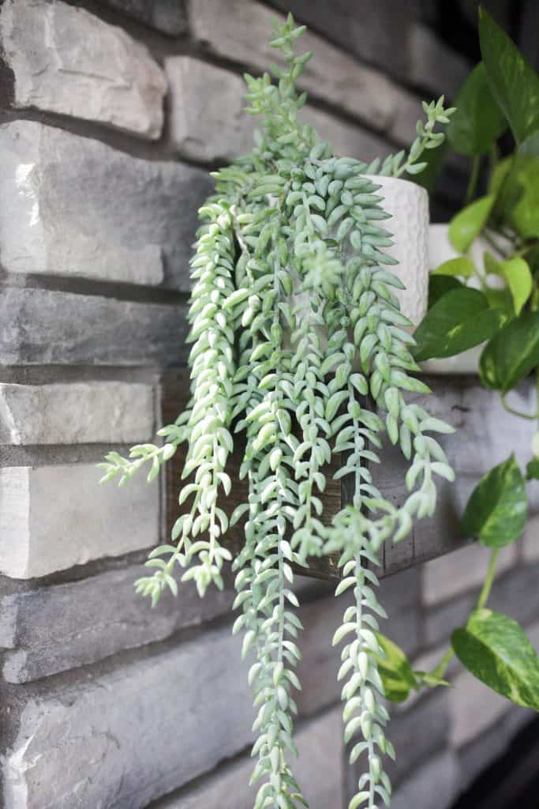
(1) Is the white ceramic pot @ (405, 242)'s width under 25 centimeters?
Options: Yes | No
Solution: Yes
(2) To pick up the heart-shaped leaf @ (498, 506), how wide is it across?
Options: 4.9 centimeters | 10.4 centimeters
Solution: 4.9 centimeters
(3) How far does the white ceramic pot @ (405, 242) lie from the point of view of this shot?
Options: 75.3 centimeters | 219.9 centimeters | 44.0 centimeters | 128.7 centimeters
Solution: 75.3 centimeters
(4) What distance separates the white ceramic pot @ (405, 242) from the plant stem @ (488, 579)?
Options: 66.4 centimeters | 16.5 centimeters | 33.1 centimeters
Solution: 33.1 centimeters
